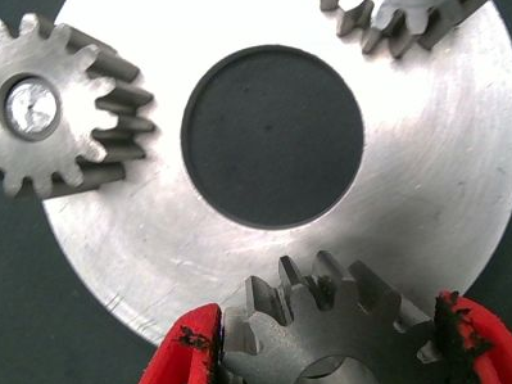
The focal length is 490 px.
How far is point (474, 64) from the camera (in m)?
0.132
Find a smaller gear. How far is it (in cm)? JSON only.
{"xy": [53, 99], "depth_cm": 11.2}
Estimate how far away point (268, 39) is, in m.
0.133
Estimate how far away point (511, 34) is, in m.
0.138
